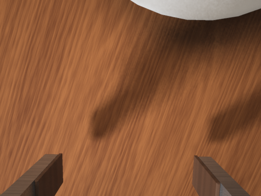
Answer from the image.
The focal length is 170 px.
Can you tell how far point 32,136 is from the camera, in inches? Estimated at 5.6 in.
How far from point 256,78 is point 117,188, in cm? It comes to 14.6 cm.
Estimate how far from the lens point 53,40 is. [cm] Depth: 13.6 cm.
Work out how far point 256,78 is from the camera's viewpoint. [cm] About 13.8 cm from the camera.
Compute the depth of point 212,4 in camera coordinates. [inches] Close to 4.6 in.
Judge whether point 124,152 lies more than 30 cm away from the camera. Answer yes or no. No
